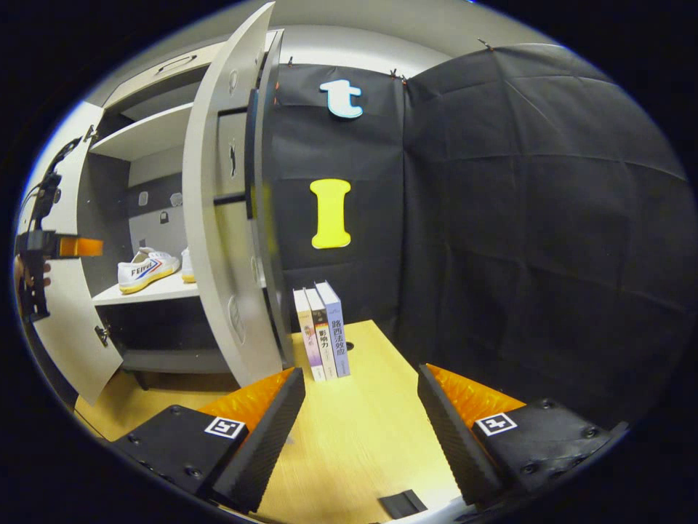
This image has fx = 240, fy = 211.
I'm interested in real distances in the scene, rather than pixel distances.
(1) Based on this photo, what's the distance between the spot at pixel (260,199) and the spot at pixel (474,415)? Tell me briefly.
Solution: About 39.2 cm apart.
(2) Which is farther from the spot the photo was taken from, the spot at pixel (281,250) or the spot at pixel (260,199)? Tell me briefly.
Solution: The spot at pixel (281,250), it's more distant.
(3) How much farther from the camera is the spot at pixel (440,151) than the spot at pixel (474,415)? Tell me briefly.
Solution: by 64.5 cm
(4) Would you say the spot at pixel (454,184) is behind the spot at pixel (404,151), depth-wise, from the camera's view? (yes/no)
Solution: no
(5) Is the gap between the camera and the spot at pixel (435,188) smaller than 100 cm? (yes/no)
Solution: yes
